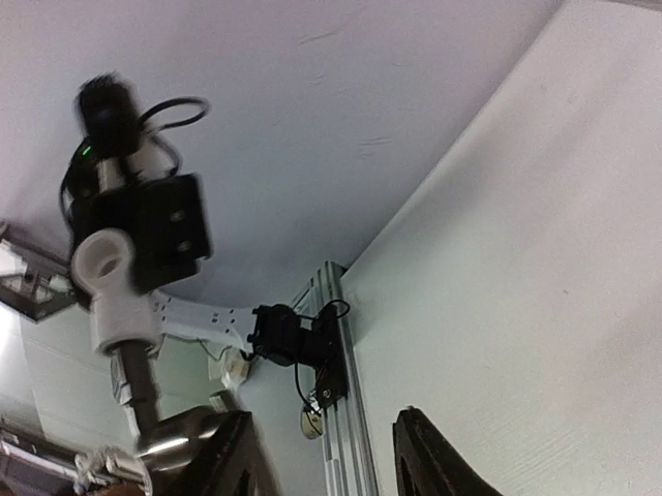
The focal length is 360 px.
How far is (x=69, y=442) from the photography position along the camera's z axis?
217.5 centimetres

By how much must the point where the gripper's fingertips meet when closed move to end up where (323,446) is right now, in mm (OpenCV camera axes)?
(-2, 273, 429)

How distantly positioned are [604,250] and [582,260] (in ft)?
0.087

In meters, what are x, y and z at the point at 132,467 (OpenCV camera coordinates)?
(-0.623, 0.716, 0.900)

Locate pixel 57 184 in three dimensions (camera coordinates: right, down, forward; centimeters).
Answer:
(-52.4, -12.7, 56.1)

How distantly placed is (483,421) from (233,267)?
0.566 meters

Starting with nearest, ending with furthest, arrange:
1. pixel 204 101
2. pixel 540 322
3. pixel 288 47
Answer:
pixel 540 322 < pixel 288 47 < pixel 204 101

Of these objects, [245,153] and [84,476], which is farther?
[84,476]

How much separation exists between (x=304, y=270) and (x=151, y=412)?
2.011 feet

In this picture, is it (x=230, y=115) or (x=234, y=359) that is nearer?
(x=230, y=115)

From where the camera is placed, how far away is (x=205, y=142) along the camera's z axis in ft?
1.820

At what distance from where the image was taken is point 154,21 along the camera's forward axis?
417 millimetres

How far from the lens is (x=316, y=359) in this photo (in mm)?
589

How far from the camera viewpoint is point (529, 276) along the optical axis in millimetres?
351

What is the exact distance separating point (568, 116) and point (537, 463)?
1.328 ft

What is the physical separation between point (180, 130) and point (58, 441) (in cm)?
323.2

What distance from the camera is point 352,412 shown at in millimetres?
505

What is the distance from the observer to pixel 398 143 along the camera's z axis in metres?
0.582

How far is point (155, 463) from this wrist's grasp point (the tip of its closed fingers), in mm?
94

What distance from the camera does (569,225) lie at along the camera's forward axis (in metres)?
0.324

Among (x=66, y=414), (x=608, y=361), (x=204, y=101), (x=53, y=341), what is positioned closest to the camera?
(x=608, y=361)

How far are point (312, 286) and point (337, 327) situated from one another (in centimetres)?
15.6

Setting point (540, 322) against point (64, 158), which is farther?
point (64, 158)

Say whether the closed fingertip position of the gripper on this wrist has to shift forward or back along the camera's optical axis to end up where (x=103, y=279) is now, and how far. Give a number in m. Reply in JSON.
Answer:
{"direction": "forward", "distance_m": 0.065}

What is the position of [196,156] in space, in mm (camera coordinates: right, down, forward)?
(-217, -157, 569)

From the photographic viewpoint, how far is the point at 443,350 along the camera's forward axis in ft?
1.379

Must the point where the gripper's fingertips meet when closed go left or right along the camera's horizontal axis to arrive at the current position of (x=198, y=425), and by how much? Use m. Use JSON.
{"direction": "left", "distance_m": 0.055}
